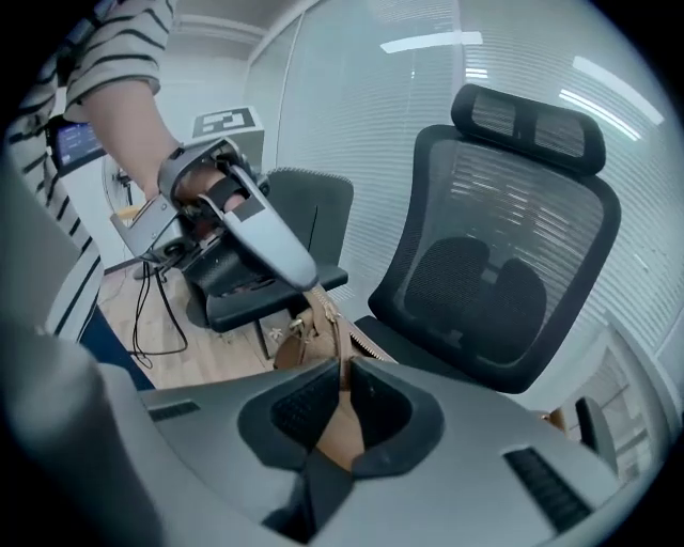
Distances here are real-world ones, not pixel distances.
What is the Euclidean distance between pixel <341, 283> and pixel <479, 359>? A rough figure will do.
Roughly 37 cm.
I'd like to know the distance between pixel <277, 299> and pixel <212, 292>. A rough figure will do.
Best guess: 9 cm.
Can you tell me which is farther away, pixel <341, 283> or pixel <277, 299>?
pixel <341, 283>
How far from pixel <383, 251> is pixel <462, 312>? A rough figure will do.
I get 40 cm.
